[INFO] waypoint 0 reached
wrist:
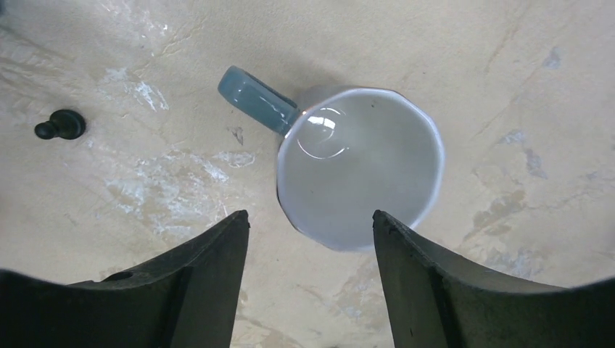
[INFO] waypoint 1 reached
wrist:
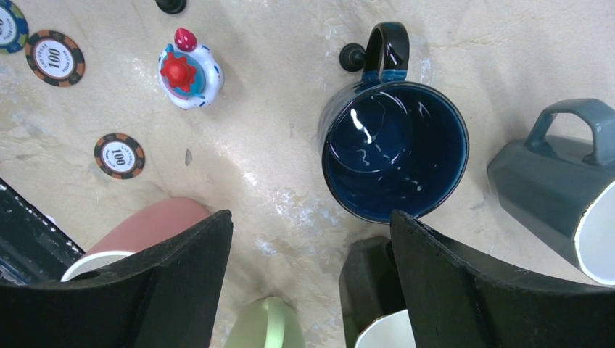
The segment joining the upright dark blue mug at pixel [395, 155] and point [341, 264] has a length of 122 mm.
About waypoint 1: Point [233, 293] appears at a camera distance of 319 mm.
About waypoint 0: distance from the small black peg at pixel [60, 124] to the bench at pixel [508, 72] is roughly 345 mm
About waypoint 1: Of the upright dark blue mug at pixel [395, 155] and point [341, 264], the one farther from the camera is point [341, 264].
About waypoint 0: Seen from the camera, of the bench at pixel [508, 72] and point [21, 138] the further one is the bench at pixel [508, 72].
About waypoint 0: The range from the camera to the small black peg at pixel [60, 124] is 213 mm.
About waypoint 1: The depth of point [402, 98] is 245 mm.
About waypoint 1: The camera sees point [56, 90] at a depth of 243 mm.
